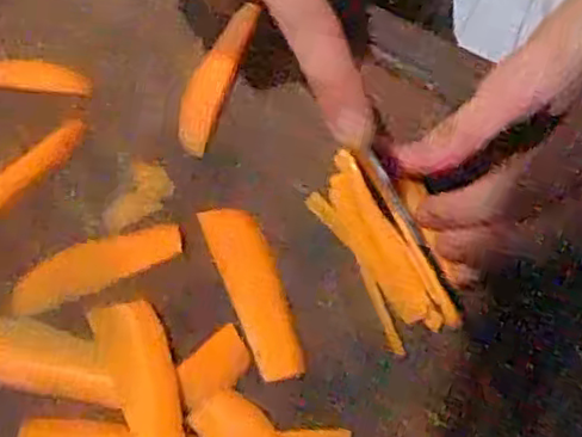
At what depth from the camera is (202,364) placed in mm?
314

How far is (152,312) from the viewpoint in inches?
12.68

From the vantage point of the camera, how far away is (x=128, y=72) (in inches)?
13.99

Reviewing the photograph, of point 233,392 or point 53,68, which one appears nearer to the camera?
point 233,392

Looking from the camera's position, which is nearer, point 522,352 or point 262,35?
point 262,35

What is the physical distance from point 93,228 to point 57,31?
0.10 metres

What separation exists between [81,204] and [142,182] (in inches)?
1.14

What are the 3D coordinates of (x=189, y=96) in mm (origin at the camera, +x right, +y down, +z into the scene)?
(-46, -55, 349)

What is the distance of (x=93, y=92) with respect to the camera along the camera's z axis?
0.35 m

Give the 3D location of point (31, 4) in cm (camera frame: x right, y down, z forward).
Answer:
(-12.3, -10.2, 36.6)

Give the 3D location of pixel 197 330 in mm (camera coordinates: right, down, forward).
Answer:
(-39, 46, 319)

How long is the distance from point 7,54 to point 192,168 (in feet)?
0.34

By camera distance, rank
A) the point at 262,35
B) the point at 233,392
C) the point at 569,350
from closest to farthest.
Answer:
the point at 233,392 < the point at 262,35 < the point at 569,350

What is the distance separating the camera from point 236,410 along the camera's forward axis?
30.9 centimetres

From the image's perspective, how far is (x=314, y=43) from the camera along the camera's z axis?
264 mm

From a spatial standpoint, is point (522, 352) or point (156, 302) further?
point (522, 352)

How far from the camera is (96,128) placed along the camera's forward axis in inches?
13.84

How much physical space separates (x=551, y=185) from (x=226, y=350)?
0.719ft

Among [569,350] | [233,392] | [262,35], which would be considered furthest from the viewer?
[569,350]

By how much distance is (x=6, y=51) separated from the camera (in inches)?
14.12

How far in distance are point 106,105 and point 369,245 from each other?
13.6cm

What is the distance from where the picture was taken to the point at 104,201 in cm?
34.3

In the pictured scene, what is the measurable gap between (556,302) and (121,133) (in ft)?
0.83
